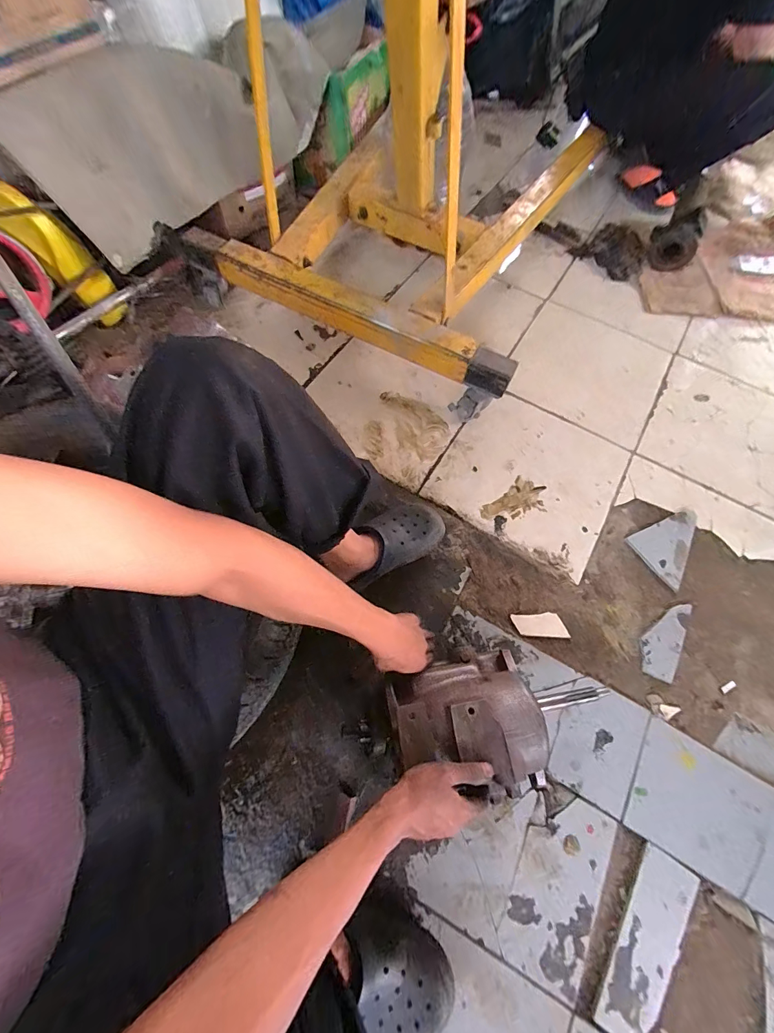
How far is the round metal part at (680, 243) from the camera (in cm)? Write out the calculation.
Endpoints: (698, 206), (673, 272)
Physical span: about 22.3 cm
Span in pixels = sqrt((698 - 673)^2 + (272 - 206)^2) = 71 px
Focal length: about 370 px
Depth = focal length * physical span / span in pixels = 370 * 22.3 / 71 = 116.2 cm
